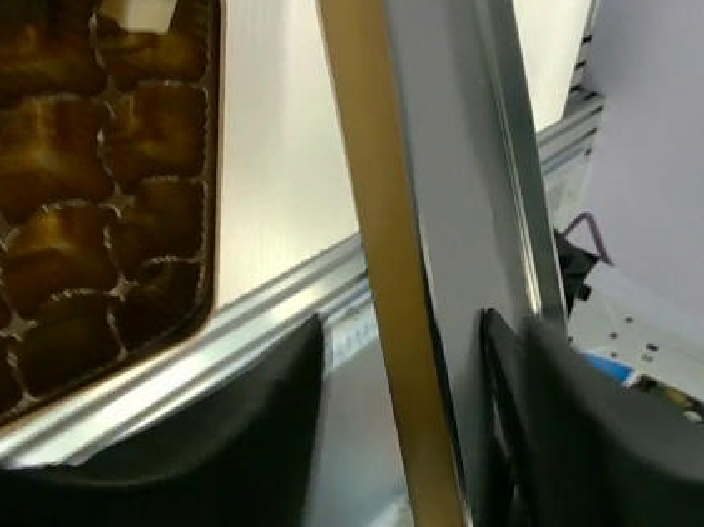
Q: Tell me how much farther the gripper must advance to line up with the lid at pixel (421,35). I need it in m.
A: 0.062
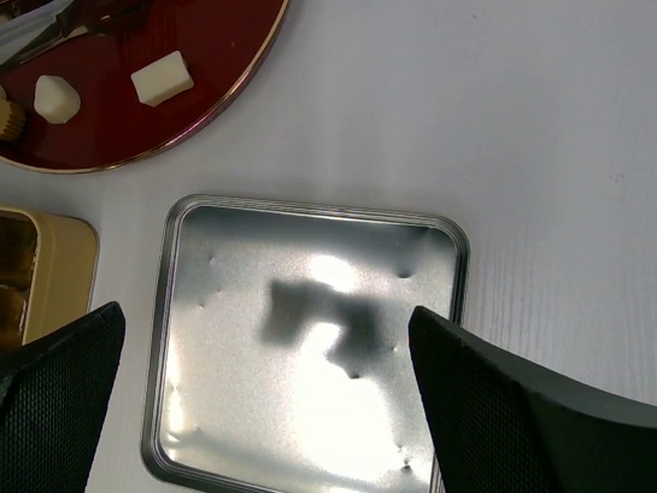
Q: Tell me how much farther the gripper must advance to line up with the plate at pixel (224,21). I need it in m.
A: 0.238
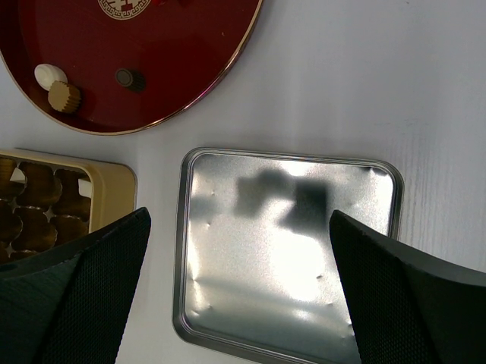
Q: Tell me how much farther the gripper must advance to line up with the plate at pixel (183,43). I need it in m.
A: 0.190
